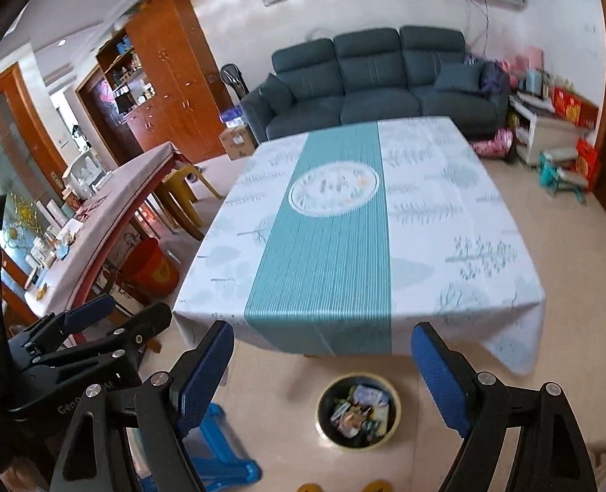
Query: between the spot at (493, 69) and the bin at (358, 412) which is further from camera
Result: spot at (493, 69)
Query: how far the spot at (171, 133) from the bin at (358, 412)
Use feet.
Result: 11.1
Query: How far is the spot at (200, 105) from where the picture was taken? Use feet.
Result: 7.9
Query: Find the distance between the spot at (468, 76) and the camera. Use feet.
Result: 4.4
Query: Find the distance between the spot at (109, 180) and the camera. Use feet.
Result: 4.6
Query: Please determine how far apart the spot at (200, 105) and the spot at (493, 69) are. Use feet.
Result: 9.2
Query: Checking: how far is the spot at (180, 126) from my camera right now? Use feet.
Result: 8.7
